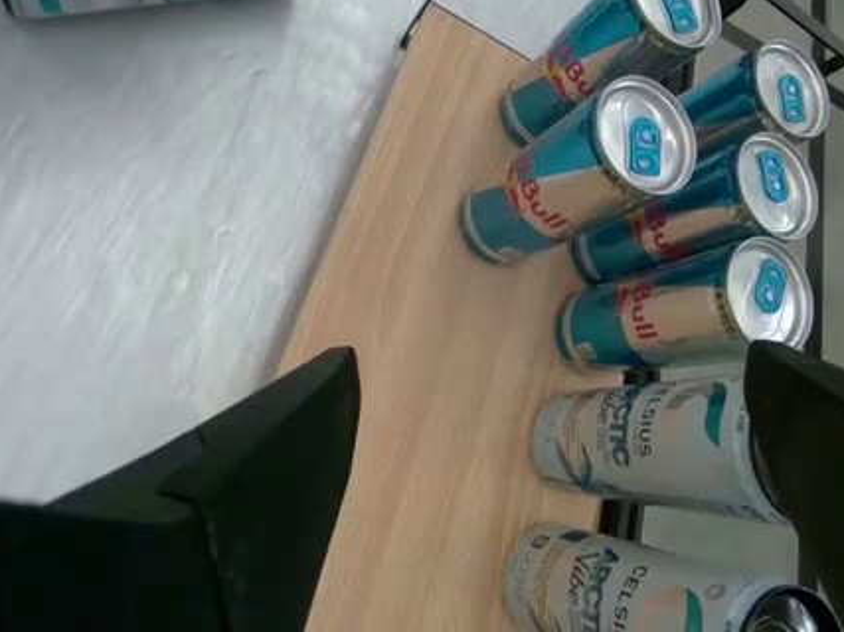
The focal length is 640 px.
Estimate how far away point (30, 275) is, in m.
0.311
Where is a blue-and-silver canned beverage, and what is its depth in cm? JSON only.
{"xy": [680, 315], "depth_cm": 29.4}
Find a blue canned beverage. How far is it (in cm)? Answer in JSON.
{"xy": [765, 95], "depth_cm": 31.0}
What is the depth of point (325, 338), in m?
0.324
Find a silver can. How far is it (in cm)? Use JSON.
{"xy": [590, 581], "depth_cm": 28.1}
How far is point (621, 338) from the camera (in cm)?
33.0
